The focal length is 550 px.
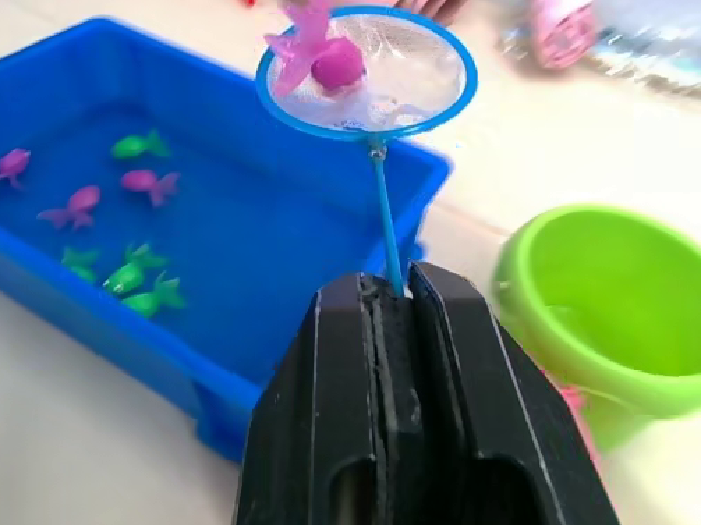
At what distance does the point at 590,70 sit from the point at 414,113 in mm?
506

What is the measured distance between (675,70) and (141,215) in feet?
1.863

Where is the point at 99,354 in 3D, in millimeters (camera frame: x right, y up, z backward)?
(-142, -52, -312)

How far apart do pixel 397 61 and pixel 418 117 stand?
3.1cm

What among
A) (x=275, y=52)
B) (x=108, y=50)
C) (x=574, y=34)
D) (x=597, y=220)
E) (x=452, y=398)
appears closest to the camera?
(x=452, y=398)

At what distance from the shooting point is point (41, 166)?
37.6cm

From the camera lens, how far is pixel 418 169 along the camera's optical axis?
338 millimetres

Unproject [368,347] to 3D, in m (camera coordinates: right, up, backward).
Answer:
(0.002, -0.010, -0.068)

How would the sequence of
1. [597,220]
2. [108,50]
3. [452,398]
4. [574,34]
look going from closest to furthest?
1. [452,398]
2. [597,220]
3. [108,50]
4. [574,34]

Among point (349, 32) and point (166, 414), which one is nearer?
point (349, 32)

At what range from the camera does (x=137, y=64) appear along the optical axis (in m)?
0.405

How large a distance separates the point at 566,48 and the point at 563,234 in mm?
366

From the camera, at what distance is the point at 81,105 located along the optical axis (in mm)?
388

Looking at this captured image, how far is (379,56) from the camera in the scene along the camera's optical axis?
20.0 centimetres

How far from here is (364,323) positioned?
0.071m

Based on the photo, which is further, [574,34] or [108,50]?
[574,34]

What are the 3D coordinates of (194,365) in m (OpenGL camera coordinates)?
(-0.069, -0.045, -0.243)

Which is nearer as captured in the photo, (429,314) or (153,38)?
(429,314)

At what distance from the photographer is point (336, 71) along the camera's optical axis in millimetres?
191

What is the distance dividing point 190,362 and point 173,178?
196 millimetres

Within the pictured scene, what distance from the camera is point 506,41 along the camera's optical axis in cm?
63.8

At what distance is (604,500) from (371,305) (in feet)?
0.119

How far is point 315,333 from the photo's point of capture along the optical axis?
69 mm
